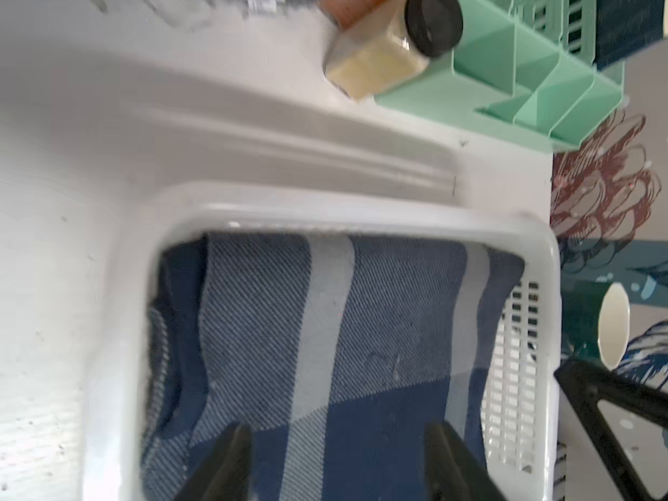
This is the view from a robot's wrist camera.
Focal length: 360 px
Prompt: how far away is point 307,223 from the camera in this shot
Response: Point 307,223 sits 18.7 cm from the camera.

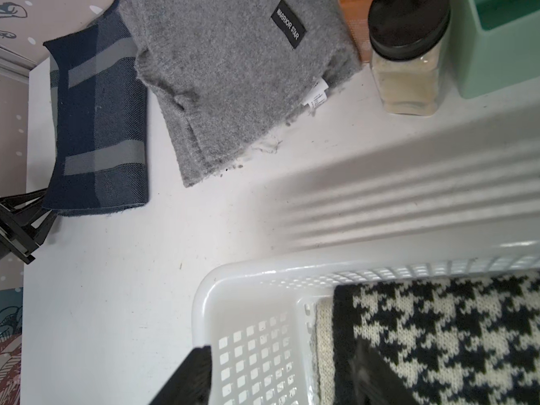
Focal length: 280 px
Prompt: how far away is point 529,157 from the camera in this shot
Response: Point 529,157 sits 20.1 cm from the camera.

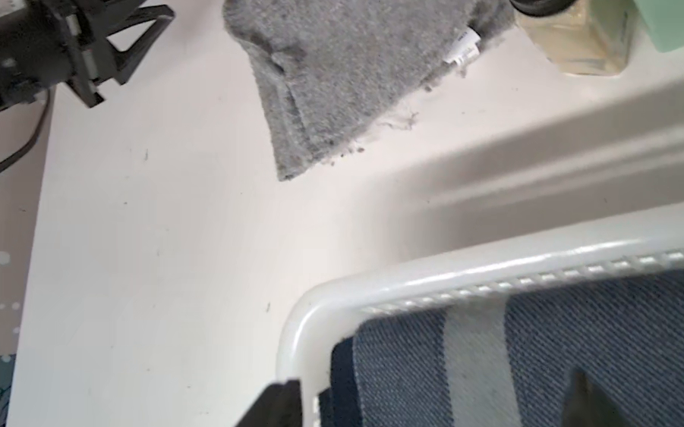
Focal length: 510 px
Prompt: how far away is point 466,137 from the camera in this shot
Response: Point 466,137 sits 34.6 cm from the camera.

